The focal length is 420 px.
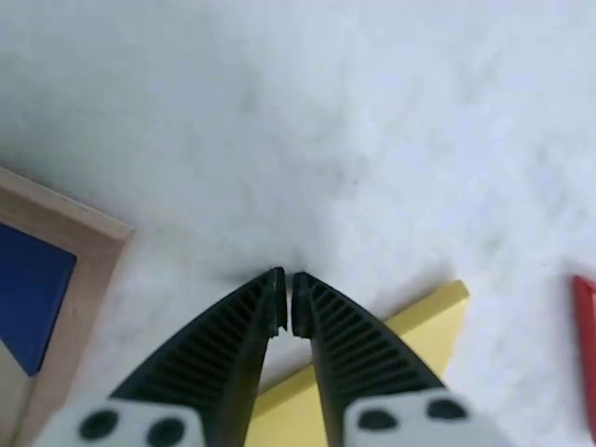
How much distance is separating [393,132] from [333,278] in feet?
0.142

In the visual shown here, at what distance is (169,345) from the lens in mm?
92

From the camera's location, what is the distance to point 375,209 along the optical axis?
0.355 ft

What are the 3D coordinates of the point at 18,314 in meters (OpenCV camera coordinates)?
(-0.082, 0.026, 0.119)

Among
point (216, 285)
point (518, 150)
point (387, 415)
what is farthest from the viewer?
point (216, 285)

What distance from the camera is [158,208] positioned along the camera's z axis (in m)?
0.110

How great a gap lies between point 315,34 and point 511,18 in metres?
0.041

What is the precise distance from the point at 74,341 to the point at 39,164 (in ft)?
0.174

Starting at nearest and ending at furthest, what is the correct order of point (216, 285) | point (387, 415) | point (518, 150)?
point (387, 415), point (518, 150), point (216, 285)

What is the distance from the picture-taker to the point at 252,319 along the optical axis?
10.3cm

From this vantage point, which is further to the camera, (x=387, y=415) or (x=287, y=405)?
(x=287, y=405)

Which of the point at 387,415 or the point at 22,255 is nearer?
the point at 387,415

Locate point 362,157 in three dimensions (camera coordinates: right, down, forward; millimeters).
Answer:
(13, -16, 102)

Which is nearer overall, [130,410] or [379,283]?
[130,410]

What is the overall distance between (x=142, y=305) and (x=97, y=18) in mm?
76

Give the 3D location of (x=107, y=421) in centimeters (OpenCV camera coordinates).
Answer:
(-3.4, 3.4, 7.2)

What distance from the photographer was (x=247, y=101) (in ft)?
0.320

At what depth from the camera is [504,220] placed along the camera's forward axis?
10.8cm

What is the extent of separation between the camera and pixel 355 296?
0.394ft

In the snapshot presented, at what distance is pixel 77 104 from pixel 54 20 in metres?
0.018

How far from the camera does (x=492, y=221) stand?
0.355ft

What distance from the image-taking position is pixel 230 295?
0.107m
